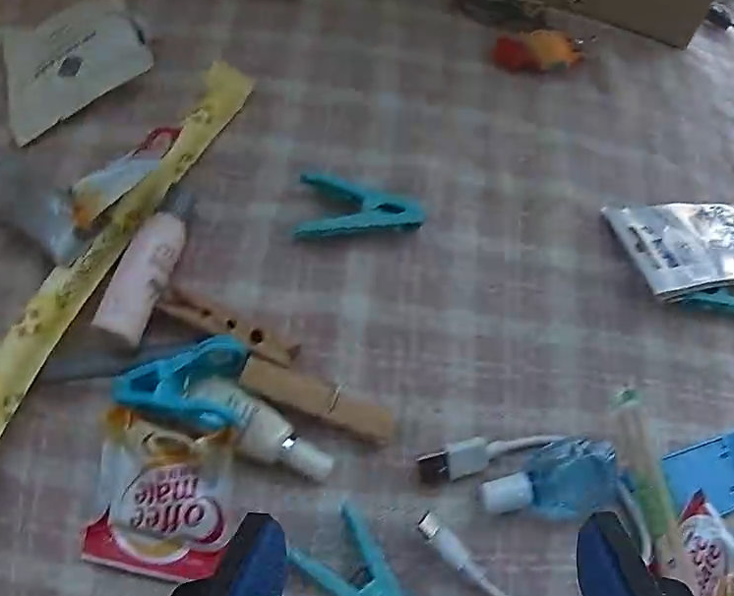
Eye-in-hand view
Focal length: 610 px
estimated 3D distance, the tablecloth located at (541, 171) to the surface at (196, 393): 19.8 cm
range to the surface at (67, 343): 22.1 cm
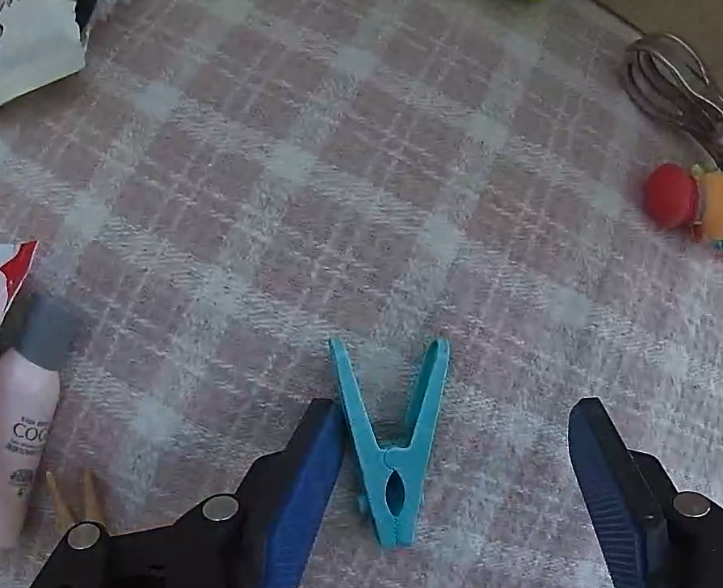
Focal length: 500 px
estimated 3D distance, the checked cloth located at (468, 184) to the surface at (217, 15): 9.9 cm
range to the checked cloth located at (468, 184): 14.2 cm
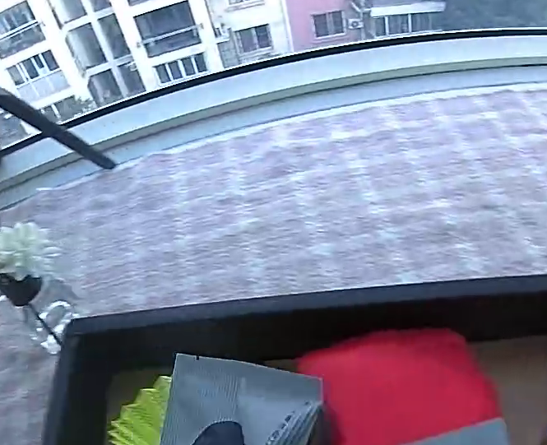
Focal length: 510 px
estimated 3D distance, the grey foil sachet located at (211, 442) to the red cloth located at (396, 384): 12.1 cm
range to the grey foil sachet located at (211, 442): 14.0 cm
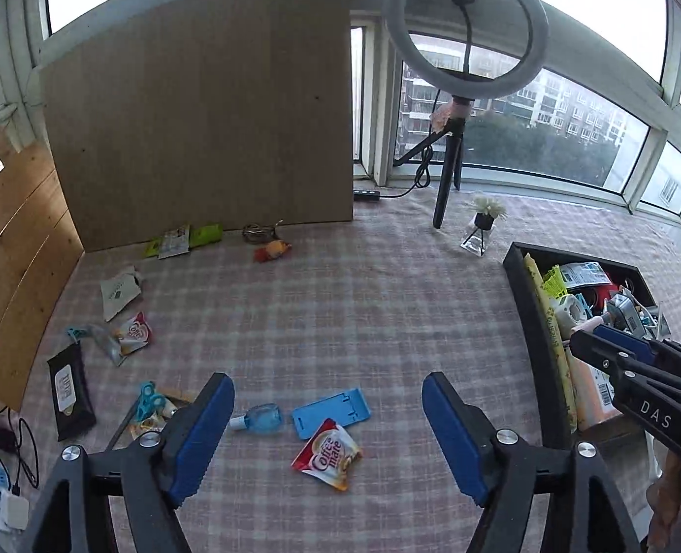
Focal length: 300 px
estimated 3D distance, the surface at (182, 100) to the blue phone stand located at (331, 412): 46.3 cm
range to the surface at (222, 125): 38.2 cm
